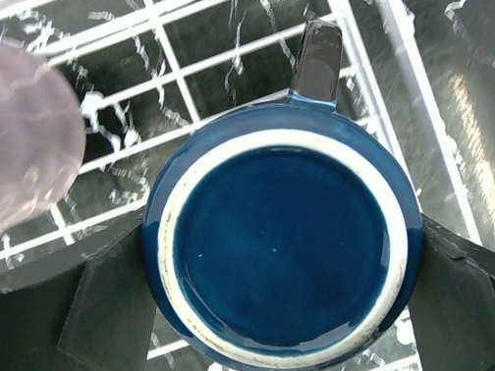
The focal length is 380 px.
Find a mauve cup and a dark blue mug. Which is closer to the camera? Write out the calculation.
Mauve cup: pixel (29, 121), depth ~ 14.9 cm
Dark blue mug: pixel (283, 236), depth ~ 10.8 cm
Depths: 10.8 < 14.9
Answer: dark blue mug
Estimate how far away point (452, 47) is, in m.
0.229
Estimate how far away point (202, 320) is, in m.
0.109
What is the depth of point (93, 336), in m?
0.083
